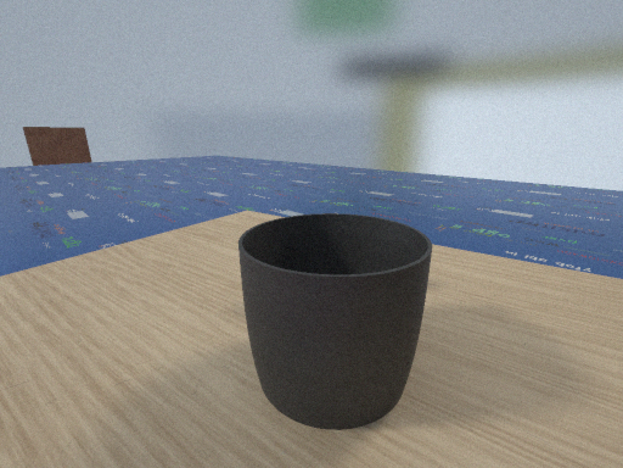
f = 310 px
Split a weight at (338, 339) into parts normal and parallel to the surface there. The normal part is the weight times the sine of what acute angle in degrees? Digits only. 2
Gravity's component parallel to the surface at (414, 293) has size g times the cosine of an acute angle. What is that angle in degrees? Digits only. 1
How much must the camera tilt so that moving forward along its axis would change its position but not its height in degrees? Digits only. 18
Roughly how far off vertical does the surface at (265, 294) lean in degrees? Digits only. 1
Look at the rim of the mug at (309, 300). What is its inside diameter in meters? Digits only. 0.081
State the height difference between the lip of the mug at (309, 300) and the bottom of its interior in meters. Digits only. 0.063
